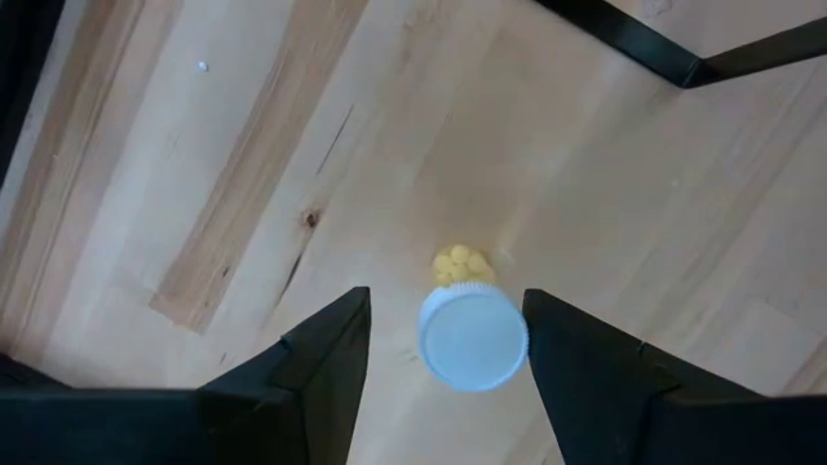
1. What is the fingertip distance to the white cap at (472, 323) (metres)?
Approx. 0.015 metres.
